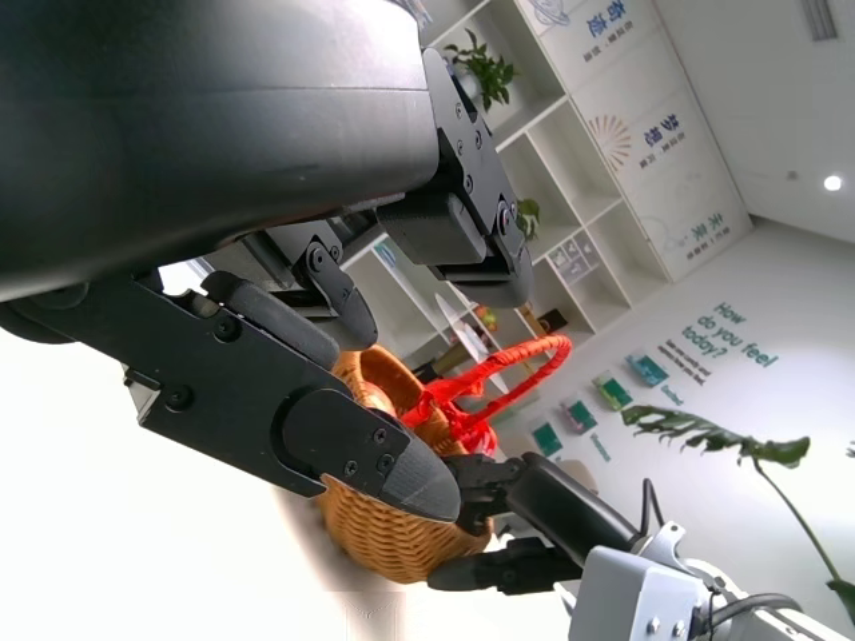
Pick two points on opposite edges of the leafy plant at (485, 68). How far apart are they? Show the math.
Real span ≈ 40.2 cm
Endpoints: (471, 47), (508, 101)
Span in pixels = √((508 - 471)² + (101 - 47)²) = 65 px
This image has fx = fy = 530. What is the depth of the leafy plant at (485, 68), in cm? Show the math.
Distance = focal length · real span / span in pixels = 530 · 40.2 / 65 = 327.8 cm
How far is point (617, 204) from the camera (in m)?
3.71
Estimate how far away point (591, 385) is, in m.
3.66
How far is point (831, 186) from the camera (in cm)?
287.5
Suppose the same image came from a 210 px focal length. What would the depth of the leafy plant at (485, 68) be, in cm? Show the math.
Distance = focal length · real span / span in pixels = 210 · 40.2 / 65 = 129.9 cm
